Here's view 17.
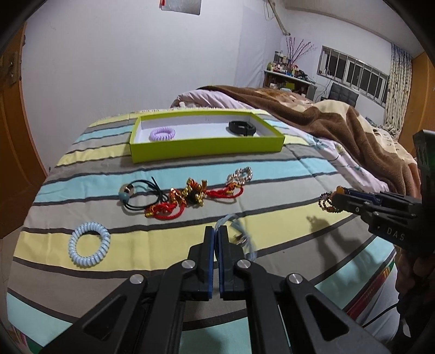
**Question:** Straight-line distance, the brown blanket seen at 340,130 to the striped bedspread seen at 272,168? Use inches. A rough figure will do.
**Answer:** 23

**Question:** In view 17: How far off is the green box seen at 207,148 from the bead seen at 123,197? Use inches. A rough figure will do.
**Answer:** 6

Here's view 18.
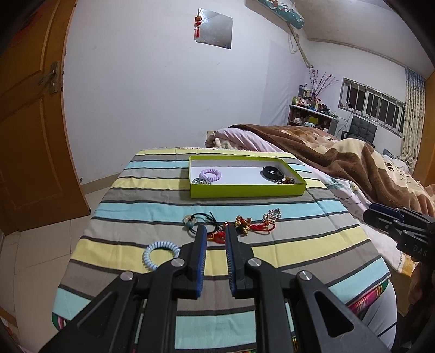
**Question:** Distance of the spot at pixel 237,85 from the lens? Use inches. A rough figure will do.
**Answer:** 59

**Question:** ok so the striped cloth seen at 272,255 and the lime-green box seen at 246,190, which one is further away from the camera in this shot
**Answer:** lime-green box

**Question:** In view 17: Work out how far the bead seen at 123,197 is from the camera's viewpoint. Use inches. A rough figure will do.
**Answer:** 7

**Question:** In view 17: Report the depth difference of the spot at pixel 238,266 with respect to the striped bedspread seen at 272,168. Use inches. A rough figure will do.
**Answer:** -7

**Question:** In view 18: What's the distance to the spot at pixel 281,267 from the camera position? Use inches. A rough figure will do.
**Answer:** 8

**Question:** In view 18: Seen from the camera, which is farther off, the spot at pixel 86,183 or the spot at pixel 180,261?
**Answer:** spot at pixel 86,183

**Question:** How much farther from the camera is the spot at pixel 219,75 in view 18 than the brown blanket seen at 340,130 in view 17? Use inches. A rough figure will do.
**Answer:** 30

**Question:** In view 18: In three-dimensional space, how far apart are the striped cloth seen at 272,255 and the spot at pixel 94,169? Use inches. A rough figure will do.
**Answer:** 54

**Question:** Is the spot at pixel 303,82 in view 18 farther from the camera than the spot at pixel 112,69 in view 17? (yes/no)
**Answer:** yes

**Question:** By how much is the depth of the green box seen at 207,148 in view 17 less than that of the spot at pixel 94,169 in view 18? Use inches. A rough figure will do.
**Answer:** 32

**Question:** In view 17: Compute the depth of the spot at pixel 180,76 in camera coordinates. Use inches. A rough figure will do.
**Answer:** 48

